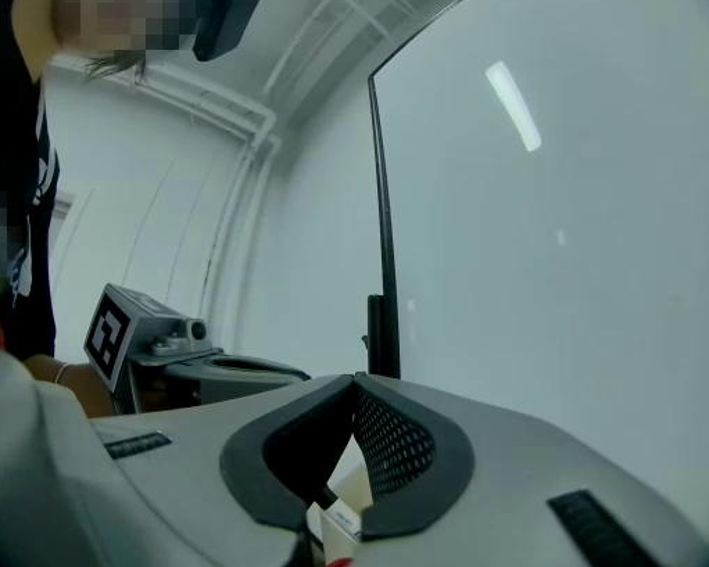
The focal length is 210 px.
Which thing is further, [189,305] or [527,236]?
[189,305]

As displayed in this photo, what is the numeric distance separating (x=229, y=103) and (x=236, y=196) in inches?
31.95

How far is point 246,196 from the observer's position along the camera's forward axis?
151.0 cm

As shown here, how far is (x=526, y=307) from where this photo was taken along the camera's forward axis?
14.2cm

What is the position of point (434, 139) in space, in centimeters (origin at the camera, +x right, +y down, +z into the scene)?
(10.8, -19.0, 23.3)

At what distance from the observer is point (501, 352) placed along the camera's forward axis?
0.498 ft

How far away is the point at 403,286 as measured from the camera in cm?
24.1

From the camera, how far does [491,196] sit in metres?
0.174

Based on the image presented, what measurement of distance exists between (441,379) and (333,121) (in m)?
1.583

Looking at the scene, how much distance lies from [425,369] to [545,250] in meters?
0.155

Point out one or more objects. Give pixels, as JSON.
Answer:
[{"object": "large glossy white whiteboard", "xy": [580, 221]}, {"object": "black metal stand post", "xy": [383, 330]}]

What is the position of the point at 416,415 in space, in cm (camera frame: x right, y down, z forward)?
(2.2, 4.8, 6.9)

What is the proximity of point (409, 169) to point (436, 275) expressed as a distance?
0.155 meters

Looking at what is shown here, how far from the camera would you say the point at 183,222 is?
117.0 centimetres

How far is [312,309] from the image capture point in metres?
0.927

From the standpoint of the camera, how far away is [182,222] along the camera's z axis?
1.163m

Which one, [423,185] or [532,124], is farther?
[423,185]

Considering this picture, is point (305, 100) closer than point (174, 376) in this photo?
No
